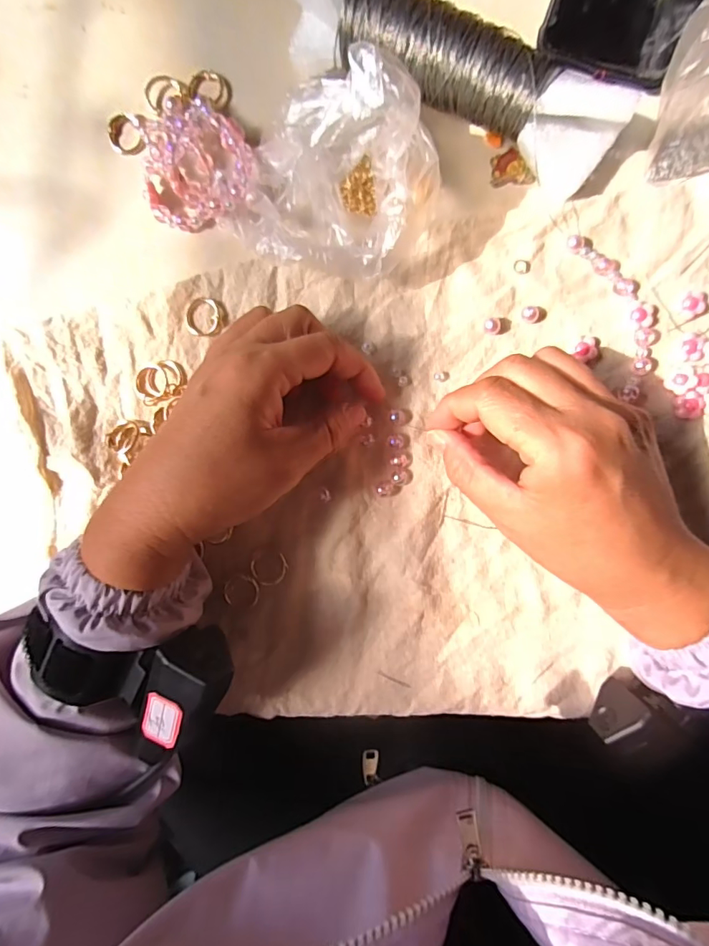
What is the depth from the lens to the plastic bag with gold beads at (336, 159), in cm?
23.8
